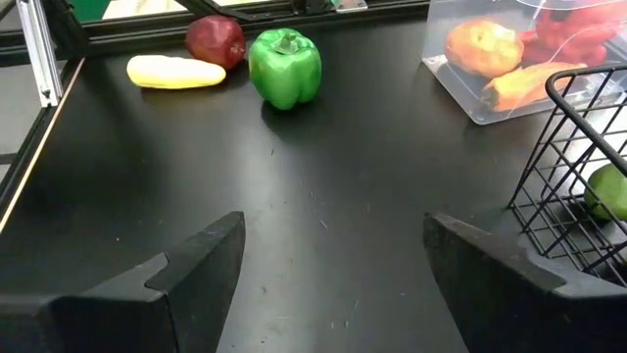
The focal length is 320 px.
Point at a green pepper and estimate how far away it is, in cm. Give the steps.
Pixel: (284, 55)
Endpoints: (285, 28), (285, 109)
Size in pixels = 109 - 28 = 81 px
True size ≈ 8.6 cm
Distance from the camera = focal length × true size / size in pixels = 320 × 8.6 / 81 = 34.0 cm
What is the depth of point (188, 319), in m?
0.068
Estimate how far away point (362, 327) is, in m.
0.241
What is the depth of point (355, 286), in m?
0.259
